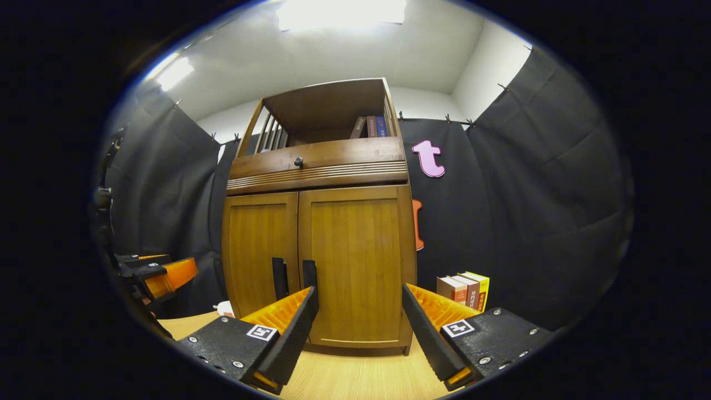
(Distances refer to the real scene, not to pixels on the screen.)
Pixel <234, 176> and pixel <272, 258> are 0.341 m apart.
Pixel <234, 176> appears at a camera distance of 0.480 m.
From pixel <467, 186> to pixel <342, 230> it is 0.873 m.
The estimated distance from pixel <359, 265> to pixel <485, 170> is 1.047 m.
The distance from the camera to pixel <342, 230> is 0.405 m.
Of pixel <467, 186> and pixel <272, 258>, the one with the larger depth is pixel <467, 186>.
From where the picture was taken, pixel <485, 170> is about 0.902 m away.
